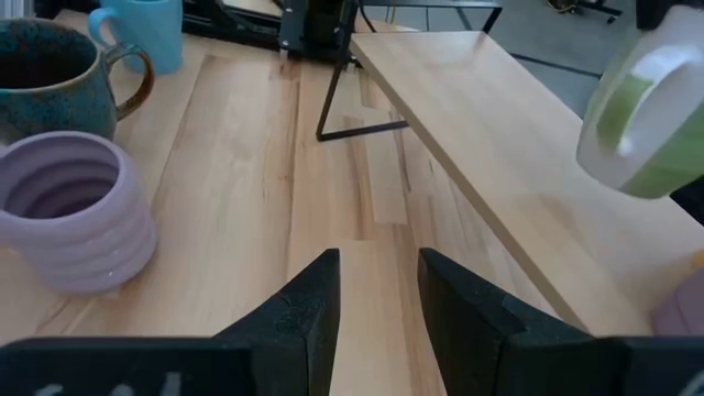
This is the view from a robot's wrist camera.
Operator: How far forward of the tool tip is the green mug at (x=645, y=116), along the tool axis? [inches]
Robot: Roughly 4.4 in.
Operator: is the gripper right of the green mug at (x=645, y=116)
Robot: No.
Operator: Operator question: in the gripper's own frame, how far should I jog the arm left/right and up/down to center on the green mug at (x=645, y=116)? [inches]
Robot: 6.3 in to the right, 1.2 in up.
